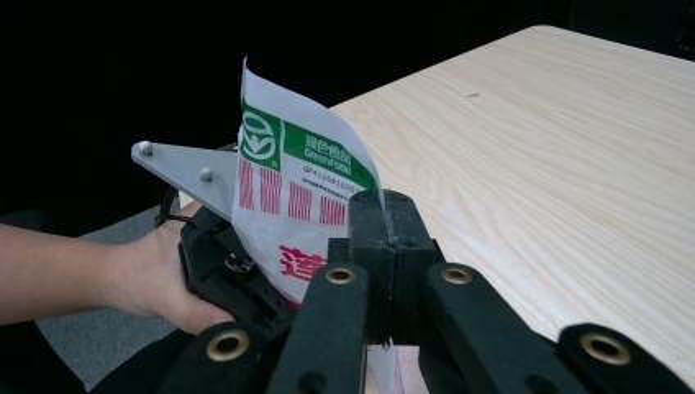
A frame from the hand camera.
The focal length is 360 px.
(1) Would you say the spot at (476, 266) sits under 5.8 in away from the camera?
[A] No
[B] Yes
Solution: A
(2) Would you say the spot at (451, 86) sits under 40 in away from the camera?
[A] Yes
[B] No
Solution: A
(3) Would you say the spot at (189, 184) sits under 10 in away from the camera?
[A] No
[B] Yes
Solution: B
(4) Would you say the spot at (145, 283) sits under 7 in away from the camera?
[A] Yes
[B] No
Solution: B
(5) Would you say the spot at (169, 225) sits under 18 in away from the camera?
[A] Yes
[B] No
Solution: A
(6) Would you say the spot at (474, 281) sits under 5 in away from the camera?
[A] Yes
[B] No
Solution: A
